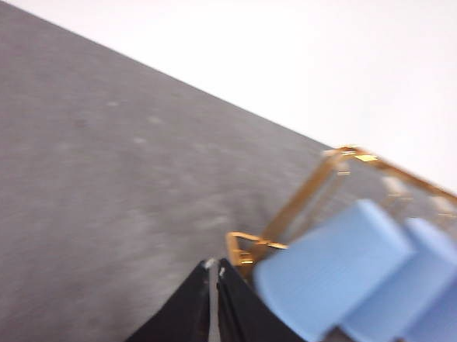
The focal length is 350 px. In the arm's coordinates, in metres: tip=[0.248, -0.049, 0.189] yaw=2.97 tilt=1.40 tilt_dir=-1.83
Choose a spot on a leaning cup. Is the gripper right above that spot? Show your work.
Leaning cup: at (328, 269)
Spot straight below the gripper: below the picture
Error right in the picture ~ 0.130 m
Error up in the picture ~ 0.115 m
Picture right, in the arm's axes = (cos(yaw), sin(yaw)) = (cos(2.97), sin(2.97)) = (-0.985, 0.171)
Picture up, in the arm's axes = (-sin(yaw), cos(yaw)) = (-0.171, -0.985)
Move = error right * picture right + error up * picture up = 0.130 * (-0.985, 0.171) + 0.115 * (-0.171, -0.985) = (-0.148, -0.091) m
Target = tip + move = (0.248, -0.049) + (-0.148, -0.091) = (0.100, -0.140) m
Length of the move = sqrt((-0.148)**2 + (-0.091)**2) = 0.174 m
Lined up (within 0.02 m)? 0.174 >= 0.02, so no
